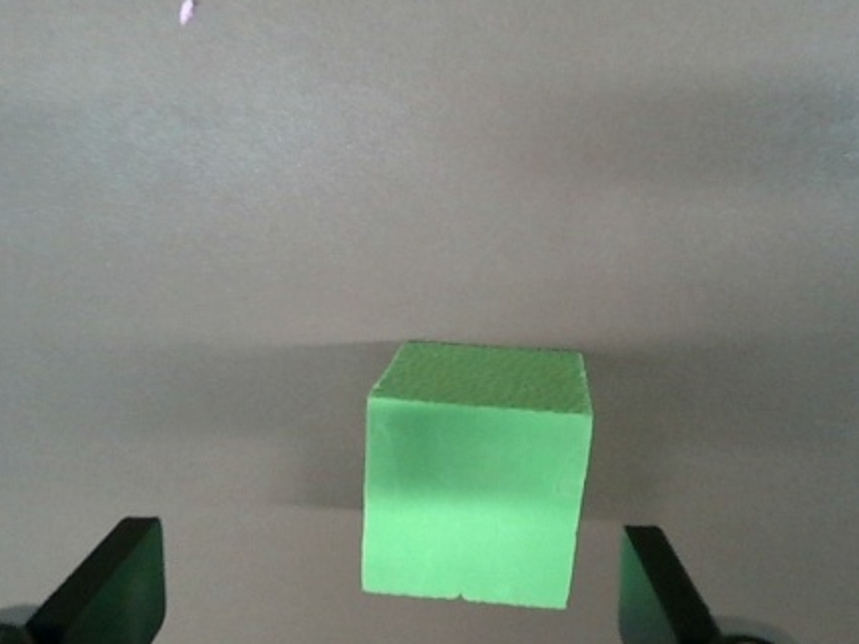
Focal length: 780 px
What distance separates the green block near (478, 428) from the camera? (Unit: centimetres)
21.2cm
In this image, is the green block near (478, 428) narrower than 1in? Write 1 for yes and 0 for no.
0
